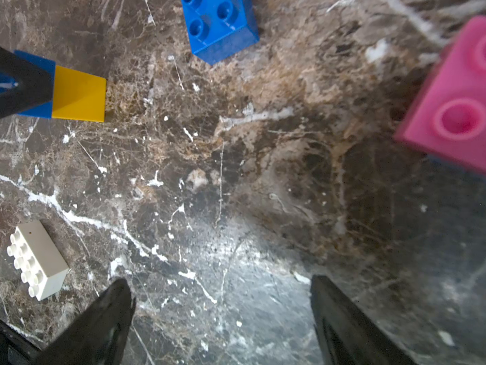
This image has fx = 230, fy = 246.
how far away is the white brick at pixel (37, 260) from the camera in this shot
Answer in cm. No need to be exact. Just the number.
21
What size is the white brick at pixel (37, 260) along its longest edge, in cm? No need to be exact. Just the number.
7
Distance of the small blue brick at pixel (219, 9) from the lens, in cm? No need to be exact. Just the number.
11
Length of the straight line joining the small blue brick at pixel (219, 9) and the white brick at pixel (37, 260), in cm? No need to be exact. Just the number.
25
